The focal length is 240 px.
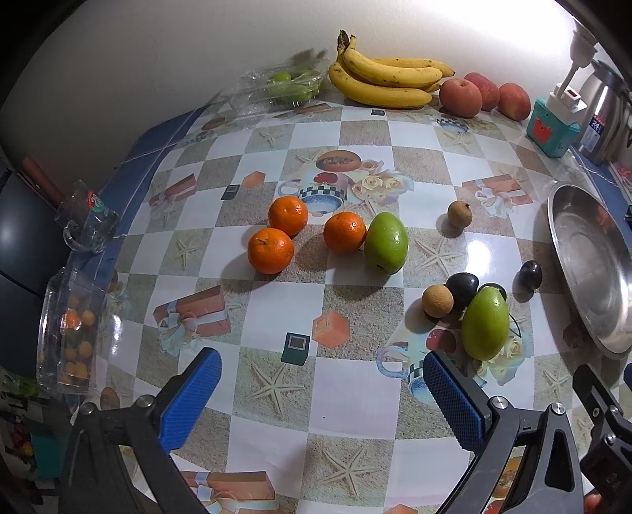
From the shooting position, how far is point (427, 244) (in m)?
0.204

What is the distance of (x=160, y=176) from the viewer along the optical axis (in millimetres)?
315

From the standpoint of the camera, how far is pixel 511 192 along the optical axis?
0.690ft

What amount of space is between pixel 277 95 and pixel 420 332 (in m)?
0.401

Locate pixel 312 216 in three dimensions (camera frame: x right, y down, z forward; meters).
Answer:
(-0.008, -0.061, 0.234)

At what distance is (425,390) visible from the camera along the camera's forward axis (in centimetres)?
15.7

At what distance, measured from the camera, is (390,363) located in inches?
6.65

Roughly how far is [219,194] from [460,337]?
0.984ft

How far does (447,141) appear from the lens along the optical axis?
9.90 inches

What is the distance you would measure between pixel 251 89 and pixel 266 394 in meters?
0.433

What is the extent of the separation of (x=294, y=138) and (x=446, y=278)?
259 millimetres

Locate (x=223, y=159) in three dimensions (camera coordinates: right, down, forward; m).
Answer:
(-0.137, -0.168, 0.296)

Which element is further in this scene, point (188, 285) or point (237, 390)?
point (188, 285)

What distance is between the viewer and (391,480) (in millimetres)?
131

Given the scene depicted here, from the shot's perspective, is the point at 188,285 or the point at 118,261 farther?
the point at 118,261

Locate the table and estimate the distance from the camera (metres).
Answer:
(340, 379), 0.170 metres

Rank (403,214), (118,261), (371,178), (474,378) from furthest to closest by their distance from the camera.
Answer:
1. (118,261)
2. (371,178)
3. (403,214)
4. (474,378)

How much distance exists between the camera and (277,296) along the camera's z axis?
0.206 metres
